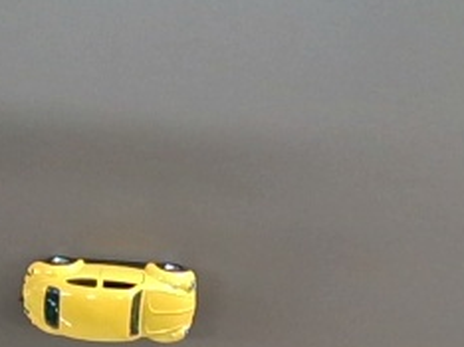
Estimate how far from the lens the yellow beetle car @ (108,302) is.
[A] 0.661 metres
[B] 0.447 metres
B
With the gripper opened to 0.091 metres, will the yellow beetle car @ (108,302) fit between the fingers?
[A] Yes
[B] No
A
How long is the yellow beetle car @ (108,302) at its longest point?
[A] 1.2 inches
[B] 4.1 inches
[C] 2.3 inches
B
